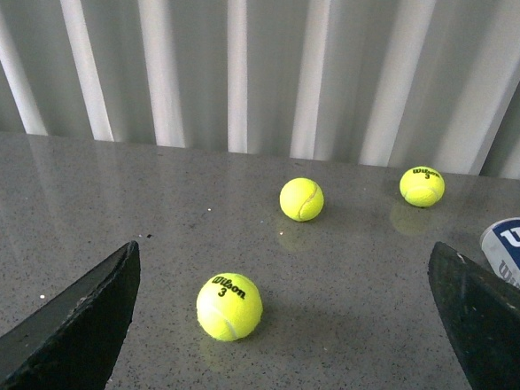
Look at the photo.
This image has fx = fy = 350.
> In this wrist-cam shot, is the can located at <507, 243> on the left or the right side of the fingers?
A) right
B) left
A
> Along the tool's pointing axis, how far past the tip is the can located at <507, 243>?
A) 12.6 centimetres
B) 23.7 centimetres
B
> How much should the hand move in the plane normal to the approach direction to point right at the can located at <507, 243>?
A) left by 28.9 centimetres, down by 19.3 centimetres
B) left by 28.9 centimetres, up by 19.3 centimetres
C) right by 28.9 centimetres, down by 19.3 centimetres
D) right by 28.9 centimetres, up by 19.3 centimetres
C
